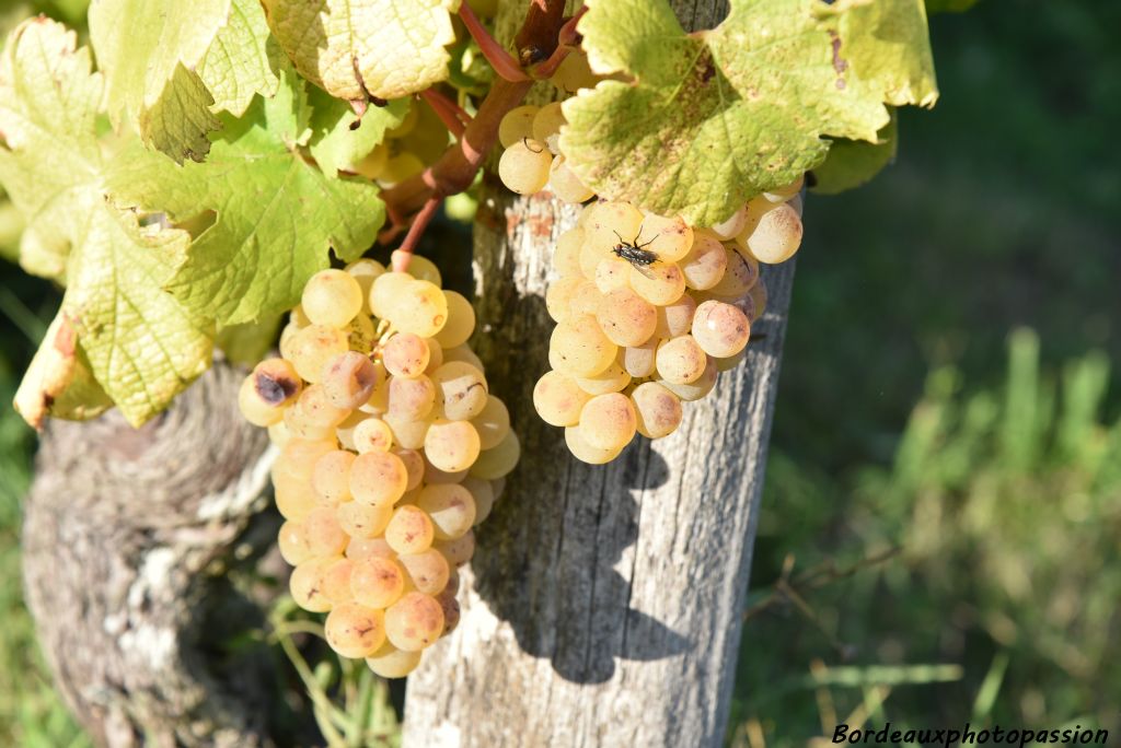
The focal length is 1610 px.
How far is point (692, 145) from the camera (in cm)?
39.2
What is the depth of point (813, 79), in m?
0.386
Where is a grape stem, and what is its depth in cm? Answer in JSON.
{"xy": [416, 233], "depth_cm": 45.8}
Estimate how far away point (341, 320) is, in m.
0.441
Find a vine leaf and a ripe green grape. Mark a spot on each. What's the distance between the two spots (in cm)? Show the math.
Vine leaf: at (254, 212), depth ≈ 44.6 cm
Ripe green grape: at (580, 347), depth ≈ 40.7 cm
Difference in the image plane ≈ 9.8 cm
Depth difference = 44.6 - 40.7 = 3.9 cm
Distance = √(difference in the image plane² + depth difference²) = √(9.8² + 3.9²) = 10.5 cm
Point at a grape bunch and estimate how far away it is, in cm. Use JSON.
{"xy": [380, 455], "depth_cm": 43.5}
